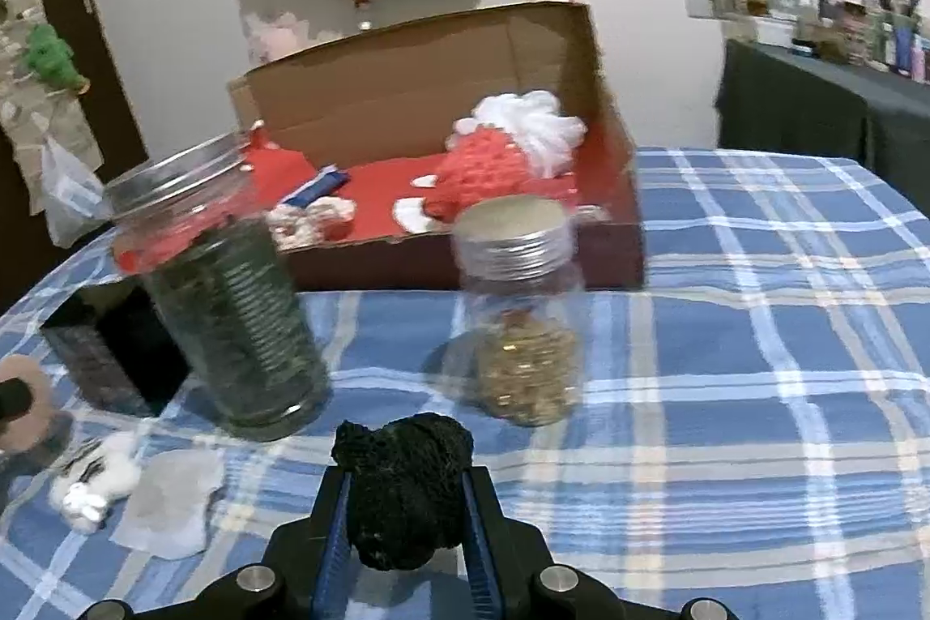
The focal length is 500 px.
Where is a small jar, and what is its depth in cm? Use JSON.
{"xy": [517, 245], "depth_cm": 14.9}
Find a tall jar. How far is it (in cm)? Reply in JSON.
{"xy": [188, 216], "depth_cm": 15.9}
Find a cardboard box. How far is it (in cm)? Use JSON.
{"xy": [386, 91], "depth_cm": 45.1}
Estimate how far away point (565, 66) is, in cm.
38.4
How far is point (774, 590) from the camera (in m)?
0.108
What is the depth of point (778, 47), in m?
0.716
